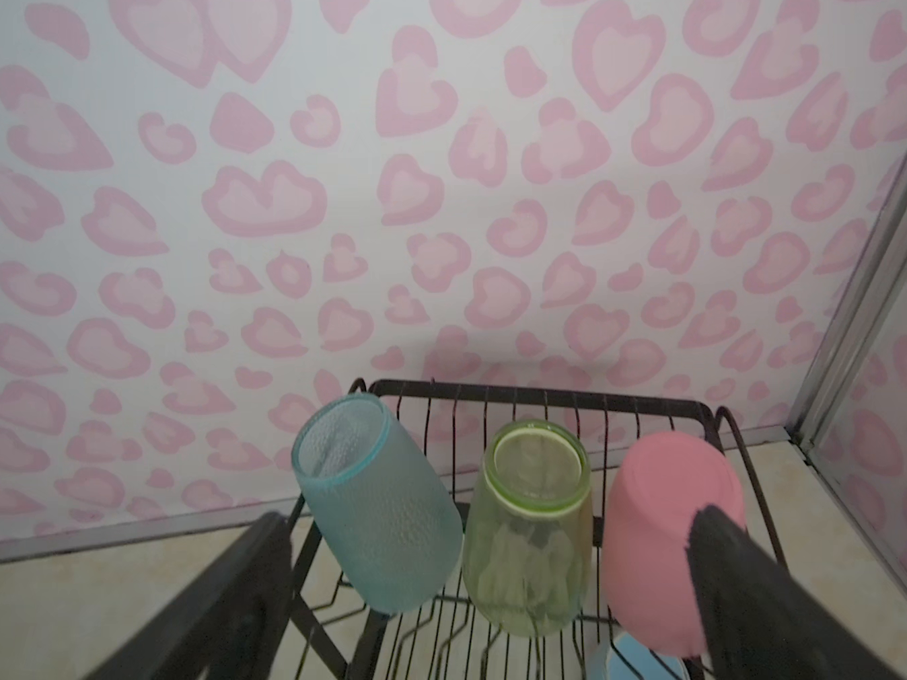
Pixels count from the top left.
<question>What's the along-axis gap between the gripper tips and the green tumbler located at 526,547? (Unit: centimetres) Leave out the unit.</question>
<answer>9.6</answer>
<question>Distance of the racked pink tumbler located at 674,476 from the lens? (Unit: centimetres) Leave out the unit.</question>
<answer>23.7</answer>
<question>to point at the green tumbler located at 526,547 how must the gripper move in left right and up down
(Unit: centimetres)</question>
<answer>2.2 right and 14.3 down</answer>
<question>Operator check: the racked pink tumbler located at 674,476 left or right of TCP?</question>
<answer>right</answer>
